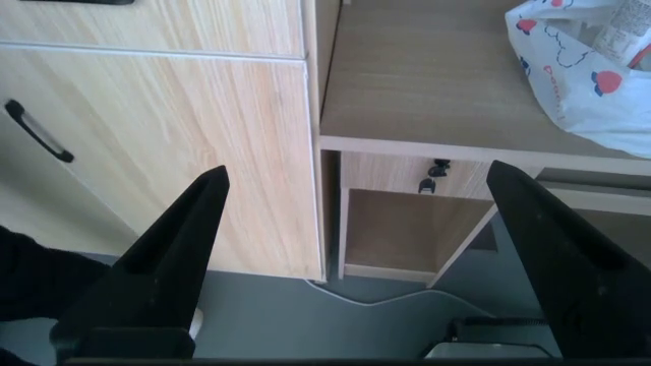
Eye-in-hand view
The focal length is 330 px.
(1) How far into the scene is pixel x=392, y=319, counting from the camera (centimetres)? Reply in plain English.
Solution: 100.1 centimeters or so.
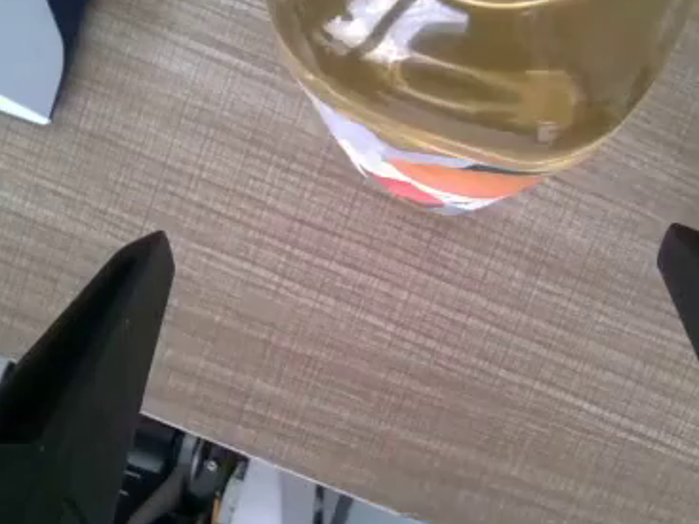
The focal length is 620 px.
(2) How far into the scene is pixel x=442, y=439, counting from the camera (centimetres)? Reply in plain English.
Solution: 23.0 centimeters or so.
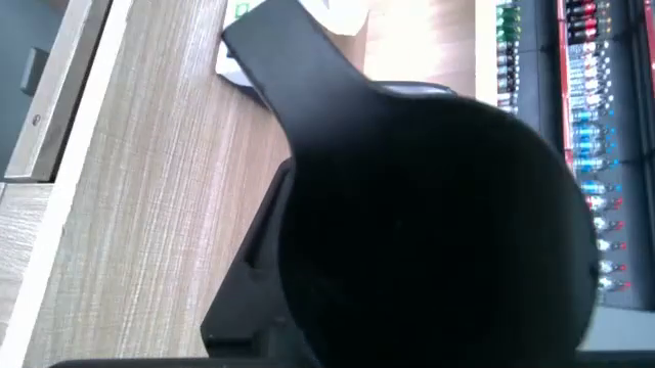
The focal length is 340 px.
(3) How far into the scene is pixel x=395, y=16, counting from the camera (centimetres)? Reply in plain English.
Solution: 74.6 centimeters or so.
